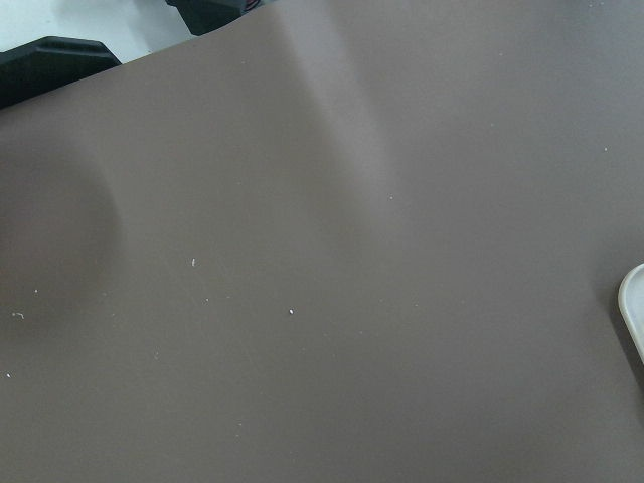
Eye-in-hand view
Going straight from the surface at 55,48 to the surface at 224,183 covers 187 mm.
The camera is separated from the surface at 224,183 by 431 mm.
Going straight from the surface at 582,292 to the surface at 464,290 covers 106 mm.
In this image, the depth of the surface at 227,211 is roughly 429 mm.
The surface at 464,290 appears at a camera distance of 421 mm.
The 3D distance between the surface at 79,50 and the surface at 115,299 comes to 227 mm.
The surface at 55,48 lies at roughly 409 mm from the camera.
